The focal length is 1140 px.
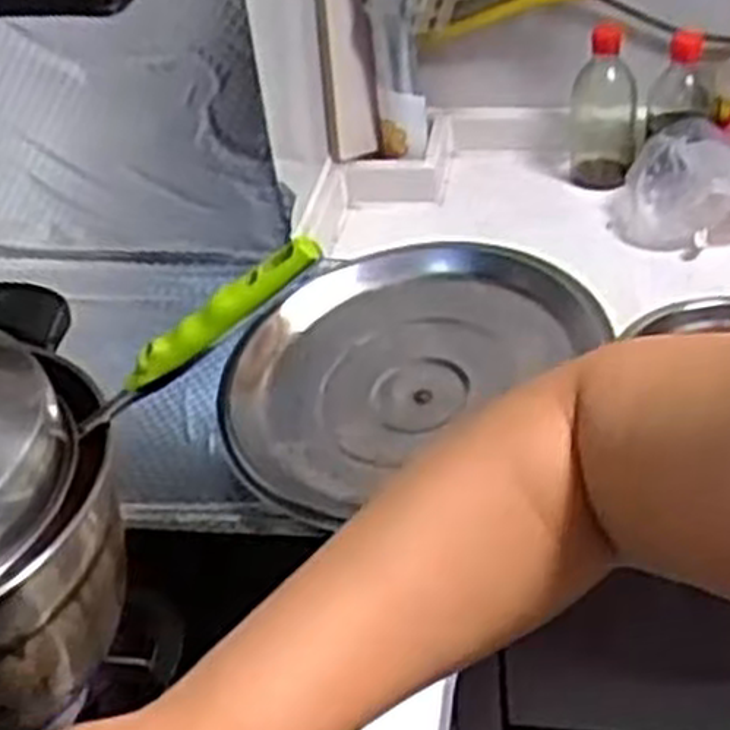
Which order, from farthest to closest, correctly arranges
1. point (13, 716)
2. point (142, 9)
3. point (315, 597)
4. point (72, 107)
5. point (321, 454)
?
point (72, 107)
point (142, 9)
point (321, 454)
point (13, 716)
point (315, 597)

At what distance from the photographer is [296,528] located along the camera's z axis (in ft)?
3.371

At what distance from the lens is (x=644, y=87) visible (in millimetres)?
1386

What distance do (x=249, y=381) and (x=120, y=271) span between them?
35.4 centimetres

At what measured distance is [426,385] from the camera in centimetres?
115.1

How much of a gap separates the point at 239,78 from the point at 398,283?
28.8 cm

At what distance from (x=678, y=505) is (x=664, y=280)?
94.8 centimetres

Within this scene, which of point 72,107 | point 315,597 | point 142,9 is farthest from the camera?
point 72,107

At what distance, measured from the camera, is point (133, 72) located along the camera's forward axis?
132.9 centimetres

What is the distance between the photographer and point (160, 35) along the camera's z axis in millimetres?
1267

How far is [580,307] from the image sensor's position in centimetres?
108.2

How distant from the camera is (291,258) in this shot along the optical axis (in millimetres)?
692

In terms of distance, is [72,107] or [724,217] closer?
[724,217]

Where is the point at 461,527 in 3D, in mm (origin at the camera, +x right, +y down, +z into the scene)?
(39, 66, 459)

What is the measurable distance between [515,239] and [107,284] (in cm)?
52.0

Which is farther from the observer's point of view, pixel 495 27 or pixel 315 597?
pixel 495 27

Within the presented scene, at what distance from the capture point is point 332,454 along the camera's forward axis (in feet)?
3.545

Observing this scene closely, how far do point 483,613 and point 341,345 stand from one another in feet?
2.518

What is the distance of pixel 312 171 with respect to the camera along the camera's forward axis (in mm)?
1554

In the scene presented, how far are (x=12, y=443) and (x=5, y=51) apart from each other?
684 millimetres

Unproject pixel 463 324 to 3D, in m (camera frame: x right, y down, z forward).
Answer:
(0.102, -0.043, 1.182)

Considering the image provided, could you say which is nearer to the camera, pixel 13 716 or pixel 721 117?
pixel 13 716

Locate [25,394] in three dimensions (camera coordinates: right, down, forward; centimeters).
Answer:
(-23.4, 2.0, 80.2)
